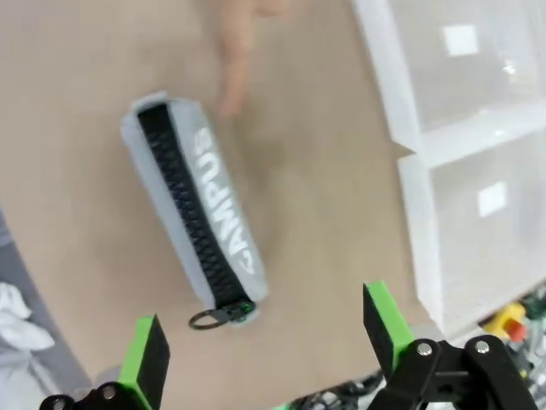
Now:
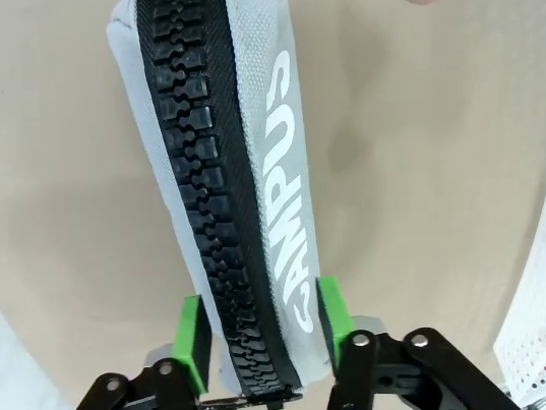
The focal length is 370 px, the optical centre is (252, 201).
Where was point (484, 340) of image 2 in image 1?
[406, 293]
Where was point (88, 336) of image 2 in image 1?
[118, 326]
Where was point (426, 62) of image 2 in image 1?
[283, 114]
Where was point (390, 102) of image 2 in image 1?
[268, 140]
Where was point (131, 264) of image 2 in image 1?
[143, 262]
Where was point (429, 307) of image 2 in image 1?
[342, 267]
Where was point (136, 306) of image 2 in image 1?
[149, 294]
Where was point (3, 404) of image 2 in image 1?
out of view
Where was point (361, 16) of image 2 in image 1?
[242, 100]
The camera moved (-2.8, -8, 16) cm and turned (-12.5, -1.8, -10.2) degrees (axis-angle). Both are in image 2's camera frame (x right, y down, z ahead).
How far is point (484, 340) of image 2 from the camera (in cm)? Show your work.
Match in image 1: (406, 293)
Lens distortion: too large to triangulate
Depth ≈ 28.9 cm
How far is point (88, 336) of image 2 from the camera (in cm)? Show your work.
Match in image 1: (118, 326)
Lens distortion: too large to triangulate
Depth ≈ 26.4 cm
